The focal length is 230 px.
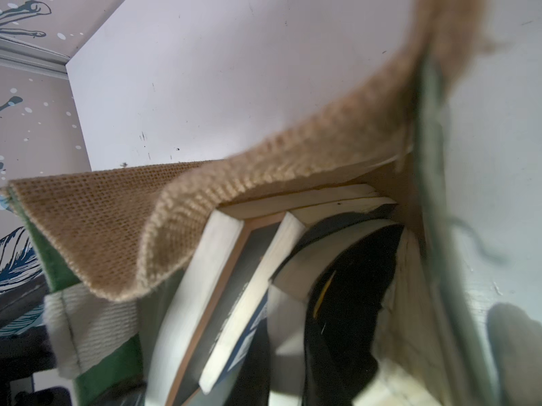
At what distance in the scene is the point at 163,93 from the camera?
40.0 centimetres

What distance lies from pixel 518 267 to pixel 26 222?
33.2 centimetres

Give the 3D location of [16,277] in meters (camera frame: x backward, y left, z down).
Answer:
(-0.511, 0.524, 0.145)

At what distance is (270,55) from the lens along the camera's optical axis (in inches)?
11.23

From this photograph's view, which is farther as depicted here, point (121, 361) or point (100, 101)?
point (100, 101)

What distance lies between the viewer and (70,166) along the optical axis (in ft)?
1.972

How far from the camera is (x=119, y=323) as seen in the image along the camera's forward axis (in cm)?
12.1

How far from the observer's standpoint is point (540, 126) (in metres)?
0.166

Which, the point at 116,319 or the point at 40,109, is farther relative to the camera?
the point at 40,109

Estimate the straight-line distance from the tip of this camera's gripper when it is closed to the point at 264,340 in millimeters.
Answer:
18

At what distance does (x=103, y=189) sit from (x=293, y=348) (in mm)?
112

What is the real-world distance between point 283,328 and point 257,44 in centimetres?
31.5

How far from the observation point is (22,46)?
527 millimetres

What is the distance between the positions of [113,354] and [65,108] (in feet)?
2.332

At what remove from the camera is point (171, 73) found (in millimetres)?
384

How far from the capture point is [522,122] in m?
0.171

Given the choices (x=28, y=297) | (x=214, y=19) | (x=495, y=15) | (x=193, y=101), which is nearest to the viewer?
(x=28, y=297)

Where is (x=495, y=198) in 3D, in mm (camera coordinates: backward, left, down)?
(-186, -198, -4)

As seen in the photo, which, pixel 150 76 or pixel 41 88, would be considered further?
pixel 41 88

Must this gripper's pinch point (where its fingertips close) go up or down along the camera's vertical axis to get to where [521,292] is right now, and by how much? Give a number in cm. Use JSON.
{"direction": "down", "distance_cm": 2.5}

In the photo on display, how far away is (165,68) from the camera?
0.389 metres

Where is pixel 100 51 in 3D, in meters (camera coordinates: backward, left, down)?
(-0.479, 0.340, -0.283)

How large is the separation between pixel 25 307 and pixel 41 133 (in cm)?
65.4

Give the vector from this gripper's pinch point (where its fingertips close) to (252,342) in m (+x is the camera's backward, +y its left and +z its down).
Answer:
(0.015, 0.014, -0.004)

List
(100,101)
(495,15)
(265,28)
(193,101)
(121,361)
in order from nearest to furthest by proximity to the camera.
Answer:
(121,361)
(495,15)
(265,28)
(193,101)
(100,101)

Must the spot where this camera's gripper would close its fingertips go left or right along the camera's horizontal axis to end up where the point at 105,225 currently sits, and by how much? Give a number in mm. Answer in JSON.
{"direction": "left", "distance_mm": 80}

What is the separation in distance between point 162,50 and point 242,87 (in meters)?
0.179
